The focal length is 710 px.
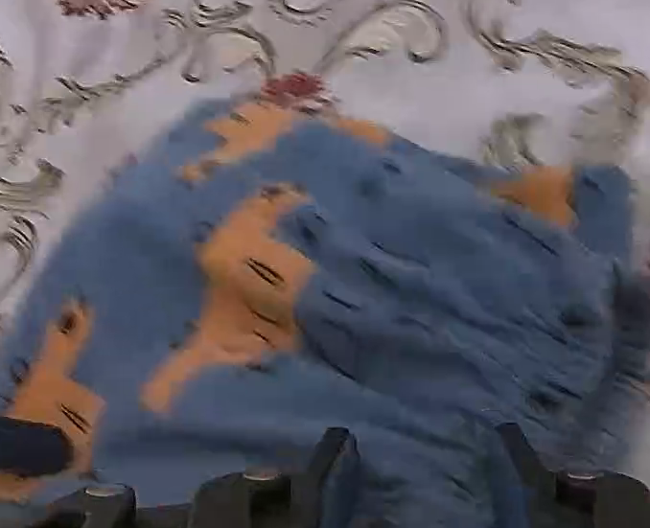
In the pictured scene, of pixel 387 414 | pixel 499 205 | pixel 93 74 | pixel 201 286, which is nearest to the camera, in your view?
pixel 387 414

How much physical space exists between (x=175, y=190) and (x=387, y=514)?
14.2 cm

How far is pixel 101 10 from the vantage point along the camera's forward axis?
1.542ft

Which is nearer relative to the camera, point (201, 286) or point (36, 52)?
point (201, 286)

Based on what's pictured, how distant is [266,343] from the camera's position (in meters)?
0.203

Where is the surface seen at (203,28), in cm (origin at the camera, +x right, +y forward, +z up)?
(-8.0, 43.5, 14.9)

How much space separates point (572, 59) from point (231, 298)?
0.627ft

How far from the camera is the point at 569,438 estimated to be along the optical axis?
0.163 meters

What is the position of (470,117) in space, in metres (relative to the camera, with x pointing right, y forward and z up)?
(0.059, 0.286, 0.061)

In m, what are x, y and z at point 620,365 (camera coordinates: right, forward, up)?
(0.079, 0.179, -0.027)

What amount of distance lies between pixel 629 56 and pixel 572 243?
14.4 centimetres

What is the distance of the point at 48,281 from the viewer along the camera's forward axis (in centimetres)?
25.9

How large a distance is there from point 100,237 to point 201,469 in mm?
103

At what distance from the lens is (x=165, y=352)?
8.70 inches

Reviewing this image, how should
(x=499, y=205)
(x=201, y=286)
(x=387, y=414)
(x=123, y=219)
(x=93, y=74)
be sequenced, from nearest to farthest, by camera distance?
1. (x=387, y=414)
2. (x=499, y=205)
3. (x=201, y=286)
4. (x=123, y=219)
5. (x=93, y=74)

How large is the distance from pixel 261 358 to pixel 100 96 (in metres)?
0.291

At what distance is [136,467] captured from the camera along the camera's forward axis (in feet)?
0.665

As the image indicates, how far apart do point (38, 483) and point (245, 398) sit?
8.5cm

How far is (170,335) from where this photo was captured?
22.4 centimetres

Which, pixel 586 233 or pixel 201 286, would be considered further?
pixel 201 286

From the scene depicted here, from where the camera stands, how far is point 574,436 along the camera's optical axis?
0.536 ft

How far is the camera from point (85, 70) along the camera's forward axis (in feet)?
1.453
